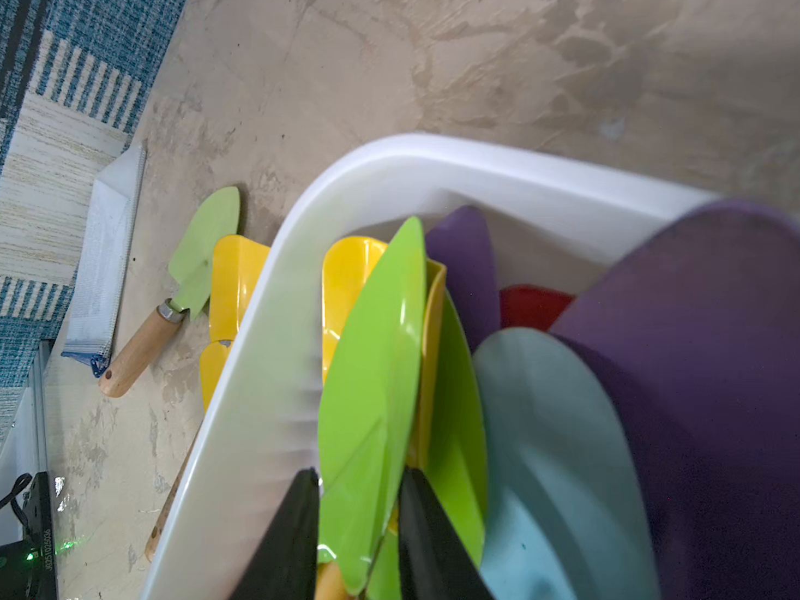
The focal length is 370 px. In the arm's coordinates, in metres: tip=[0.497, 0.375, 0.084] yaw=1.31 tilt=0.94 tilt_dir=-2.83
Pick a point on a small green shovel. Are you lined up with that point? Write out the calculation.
Small green shovel: at (201, 254)
Going straight down, the gripper lands at: (457, 461)
Error right in the picture ≈ -0.205 m
Error up in the picture ≈ 0.125 m
Picture right, in the arm's axes = (cos(yaw), sin(yaw)) = (cos(1.31), sin(1.31)) = (0.258, 0.966)
Picture up, in the arm's axes = (-sin(yaw), cos(yaw)) = (-0.966, 0.258)
Move = error right * picture right + error up * picture up = -0.205 * (0.258, 0.966) + 0.125 * (-0.966, 0.258) = (-0.174, -0.166) m
New position = tip + move = (0.497, 0.375) + (-0.174, -0.166) = (0.323, 0.209) m
Distance to move = sqrt((-0.174)^2 + (-0.166)^2) = 0.240 m
Lined up (within 0.02 m)? 0.240 >= 0.02, so no
